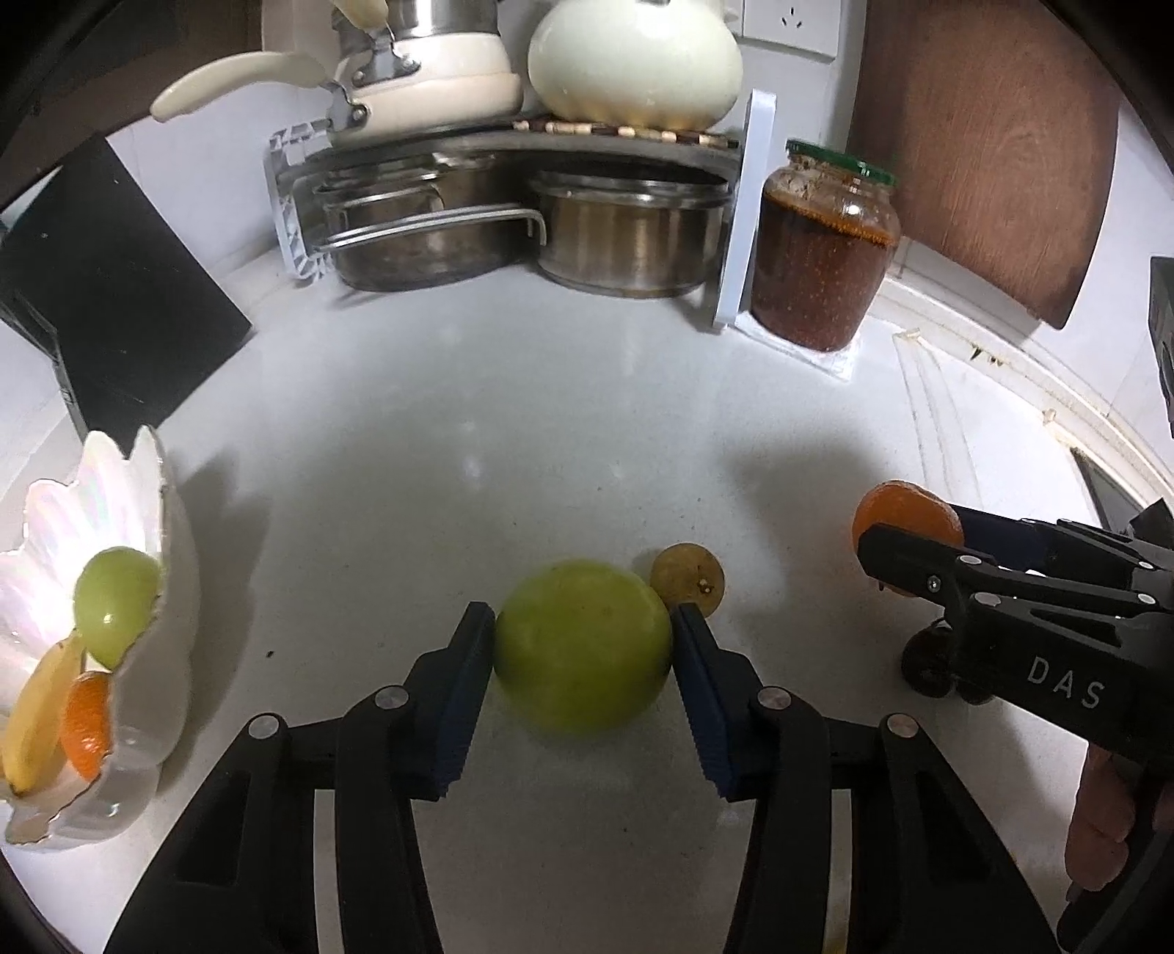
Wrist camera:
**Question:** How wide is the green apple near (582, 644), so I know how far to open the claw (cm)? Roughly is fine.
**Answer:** About 4cm

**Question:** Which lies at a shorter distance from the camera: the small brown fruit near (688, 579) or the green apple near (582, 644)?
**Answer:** The green apple

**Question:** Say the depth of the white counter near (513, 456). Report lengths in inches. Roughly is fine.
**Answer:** About 8in

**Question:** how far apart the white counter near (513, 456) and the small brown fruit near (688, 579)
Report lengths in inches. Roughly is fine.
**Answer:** About 4in

